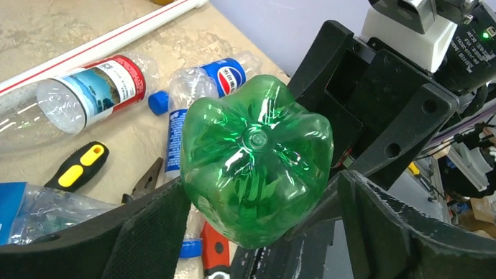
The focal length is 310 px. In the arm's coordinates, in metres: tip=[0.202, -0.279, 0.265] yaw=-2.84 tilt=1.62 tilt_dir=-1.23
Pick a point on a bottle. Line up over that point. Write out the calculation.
Bottle: at (45, 111)
Where the gripper would land: (270, 175)
Error right in the image ≈ -0.126 m
Error up in the image ≈ 0.137 m
Image right, in the arm's axes = (cos(yaw), sin(yaw)) = (cos(-2.84), sin(-2.84)) = (-0.955, -0.297)
Image up, in the arm's axes = (-sin(yaw), cos(yaw)) = (0.297, -0.955)
Move = error right * image right + error up * image up = -0.126 * (-0.955, -0.297) + 0.137 * (0.297, -0.955) = (0.161, -0.093) m
Goal = tip + move = (0.202, -0.279) + (0.161, -0.093) = (0.363, -0.372) m
Length of the move = sqrt(0.161^2 + (-0.093)^2) = 0.186 m
Lined up already (within 0.02 m)? 0.186 >= 0.02, so no
